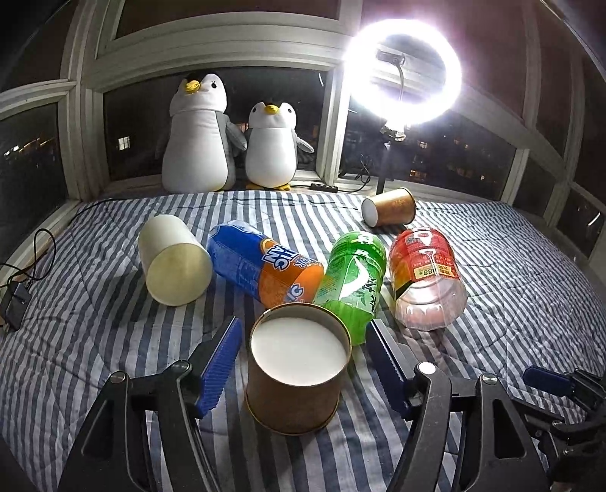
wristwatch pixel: Not in this picture.
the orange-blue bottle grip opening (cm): 5.6
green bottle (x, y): x=352, y=280
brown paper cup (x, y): x=295, y=365
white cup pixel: x=172, y=259
